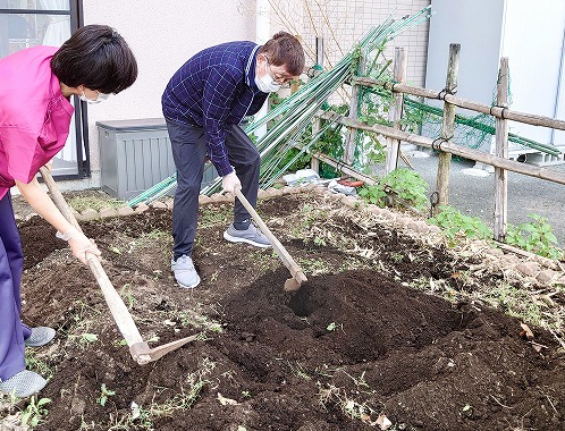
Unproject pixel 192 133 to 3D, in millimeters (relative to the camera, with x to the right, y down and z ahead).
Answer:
(-509, -464, 3714)

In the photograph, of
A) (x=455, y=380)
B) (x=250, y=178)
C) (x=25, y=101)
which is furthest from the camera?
(x=250, y=178)

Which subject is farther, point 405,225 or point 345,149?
point 345,149

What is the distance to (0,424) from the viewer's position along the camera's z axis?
238 cm

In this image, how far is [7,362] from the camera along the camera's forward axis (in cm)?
249

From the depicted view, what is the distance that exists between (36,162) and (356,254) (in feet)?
7.61

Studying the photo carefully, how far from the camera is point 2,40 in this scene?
5137 mm

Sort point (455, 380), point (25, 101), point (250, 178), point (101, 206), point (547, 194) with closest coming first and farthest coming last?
point (25, 101) → point (455, 380) → point (250, 178) → point (101, 206) → point (547, 194)

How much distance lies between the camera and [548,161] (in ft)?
26.3

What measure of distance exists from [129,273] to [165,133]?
204 centimetres

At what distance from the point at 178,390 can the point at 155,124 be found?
334 centimetres

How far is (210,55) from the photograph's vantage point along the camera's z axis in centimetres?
356

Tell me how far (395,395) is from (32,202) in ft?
5.03

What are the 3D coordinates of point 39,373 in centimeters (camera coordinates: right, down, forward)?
(-101, 65, 272)

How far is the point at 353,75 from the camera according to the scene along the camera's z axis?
551 cm

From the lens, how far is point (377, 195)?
5.00 m

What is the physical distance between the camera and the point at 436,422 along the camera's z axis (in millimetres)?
2440

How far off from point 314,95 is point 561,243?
2304mm

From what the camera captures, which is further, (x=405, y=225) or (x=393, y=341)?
(x=405, y=225)

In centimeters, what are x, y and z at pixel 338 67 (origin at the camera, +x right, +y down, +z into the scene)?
(46, -122, 543)

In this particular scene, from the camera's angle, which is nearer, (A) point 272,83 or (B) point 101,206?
(A) point 272,83

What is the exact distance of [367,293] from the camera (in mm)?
3452

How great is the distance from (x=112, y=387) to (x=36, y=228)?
212cm
